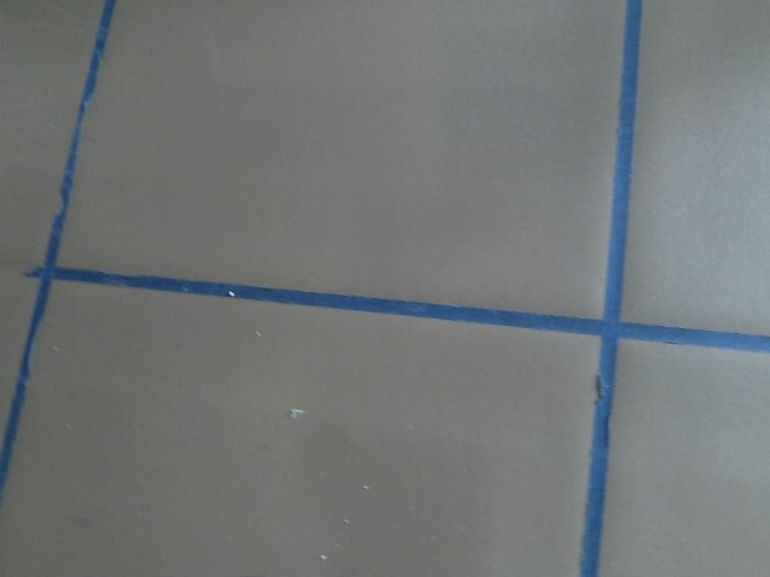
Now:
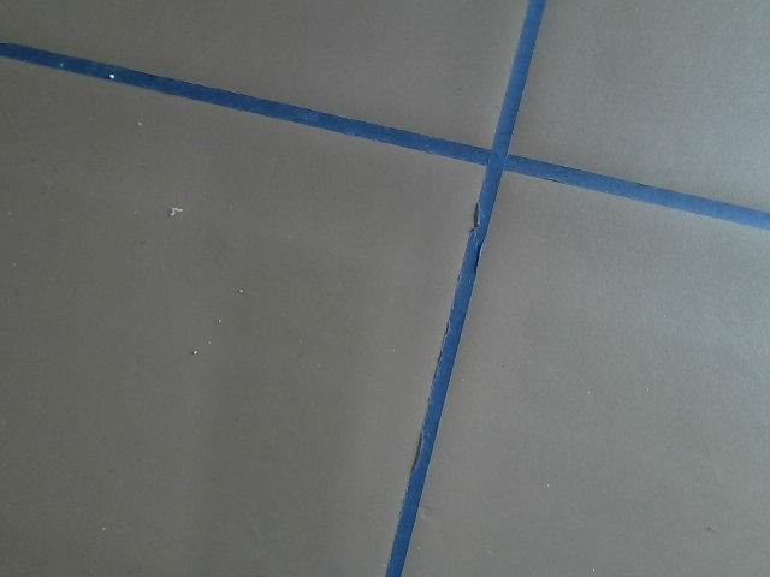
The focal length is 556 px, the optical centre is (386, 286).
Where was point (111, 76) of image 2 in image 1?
[230, 294]
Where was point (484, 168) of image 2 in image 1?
[599, 339]
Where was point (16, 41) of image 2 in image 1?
[143, 271]
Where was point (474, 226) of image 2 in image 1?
[598, 397]
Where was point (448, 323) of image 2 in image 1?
[588, 504]
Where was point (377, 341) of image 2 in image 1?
[515, 530]
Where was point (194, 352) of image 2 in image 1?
[321, 557]
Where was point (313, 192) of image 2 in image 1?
[430, 381]
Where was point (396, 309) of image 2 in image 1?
[531, 493]
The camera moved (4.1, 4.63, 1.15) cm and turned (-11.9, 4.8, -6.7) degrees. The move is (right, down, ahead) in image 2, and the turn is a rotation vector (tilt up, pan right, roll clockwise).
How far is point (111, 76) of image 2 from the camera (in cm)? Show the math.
In image 1: (230, 294)
Lens distortion: small
Corrected for the turn = (230, 294) rotated by (11.9, -4.8, 6.7) degrees = (181, 154)
Disparity in y = 154 - 76 = 78 px
Pixels from centre = 154 - 286 = -132 px
Depth = (focal length × move down - pixels from centre × move ahead) / disparity = (556 × 4.63 - (-132) × 1.15) / 78 = (2574.28 - (-151.8)) / 78 = 2726.08 / 78 = 34.9 cm
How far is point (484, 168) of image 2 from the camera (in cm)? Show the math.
In image 1: (599, 339)
Lens distortion: small
Corrected for the turn = (599, 339) rotated by (11.9, -4.8, 6.7) degrees = (546, 245)
Disparity in y = 245 - 168 = 77 px
Pixels from centre = 245 - 286 = -41 px
Depth = (focal length × move down - pixels from centre × move ahead) / disparity = (556 × 4.63 - (-41) × 1.15) / 77 = (2574.28 - (-47.15)) / 77 = 2621.43 / 77 = 34.0 cm
